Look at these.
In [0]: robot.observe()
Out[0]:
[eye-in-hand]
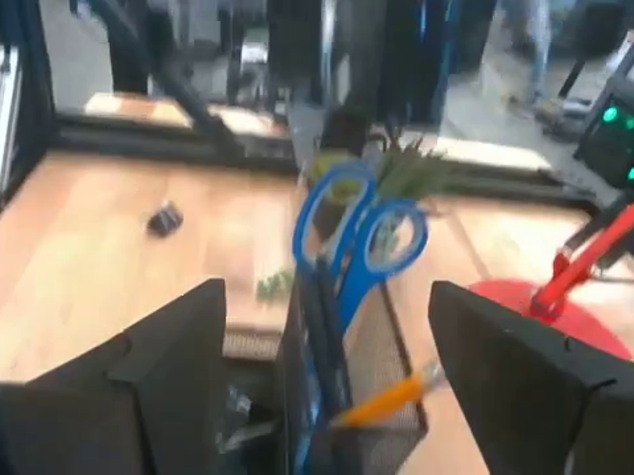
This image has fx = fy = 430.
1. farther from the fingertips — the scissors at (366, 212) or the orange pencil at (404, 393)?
scissors
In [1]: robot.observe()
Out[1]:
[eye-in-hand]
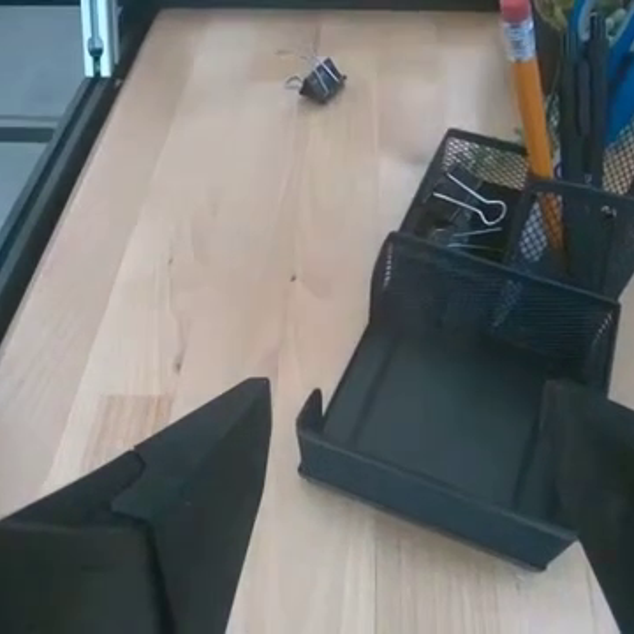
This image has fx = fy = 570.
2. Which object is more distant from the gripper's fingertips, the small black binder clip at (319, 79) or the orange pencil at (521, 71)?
small black binder clip
